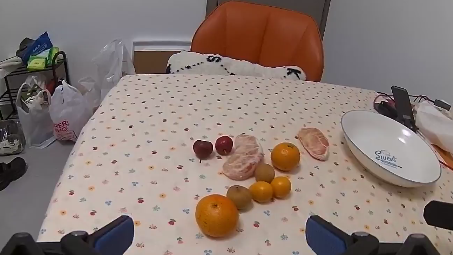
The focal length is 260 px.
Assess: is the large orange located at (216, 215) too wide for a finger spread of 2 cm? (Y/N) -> Y
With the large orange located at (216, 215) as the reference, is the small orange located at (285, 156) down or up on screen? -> up
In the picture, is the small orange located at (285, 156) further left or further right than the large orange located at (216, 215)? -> right
